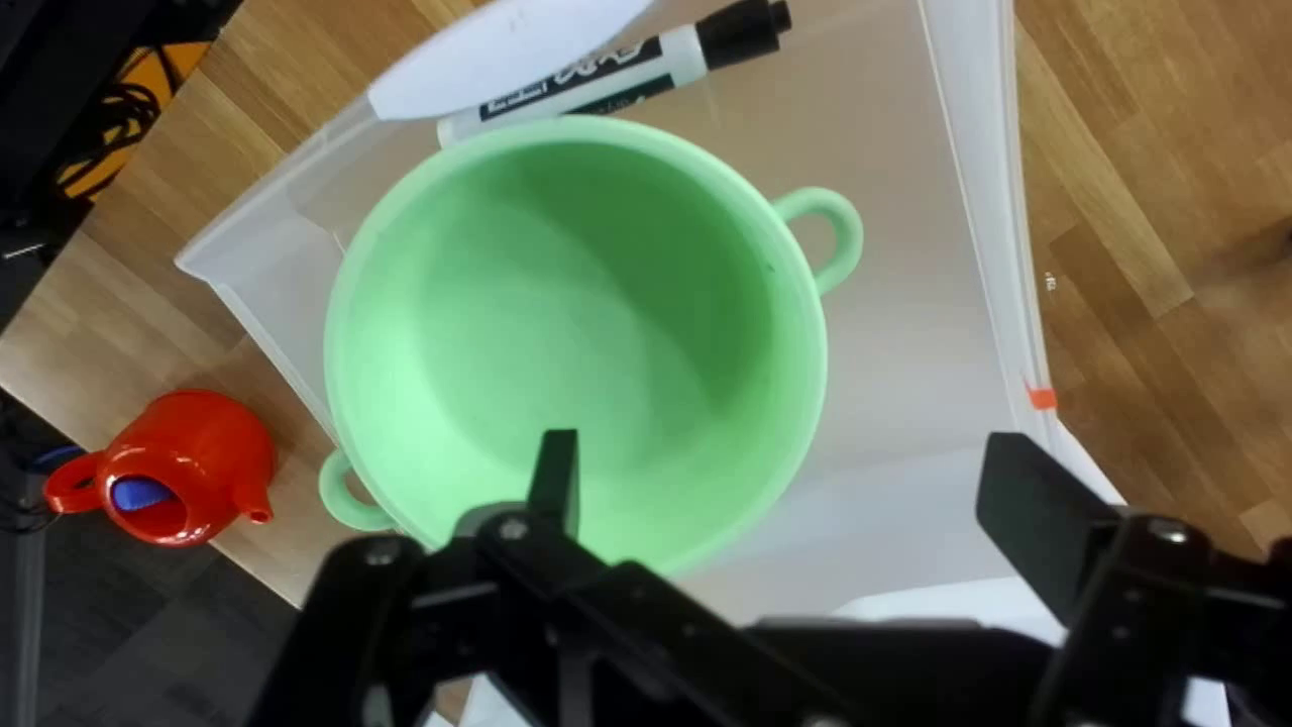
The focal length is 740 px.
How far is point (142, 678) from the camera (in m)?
2.03
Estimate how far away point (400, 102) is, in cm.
20.0
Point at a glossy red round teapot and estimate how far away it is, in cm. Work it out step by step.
Position in the image: (177, 478)
Edge pixels: (141, 415), (183, 545)
Size in pixels = √((183 - 141)² + (545 - 415)²) = 137 px
Real size ≈ 10.2 cm
Distance from the camera = focal length × real size / size in pixels = 740 × 10.2 / 137 = 55.1 cm
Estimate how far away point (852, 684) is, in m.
0.09
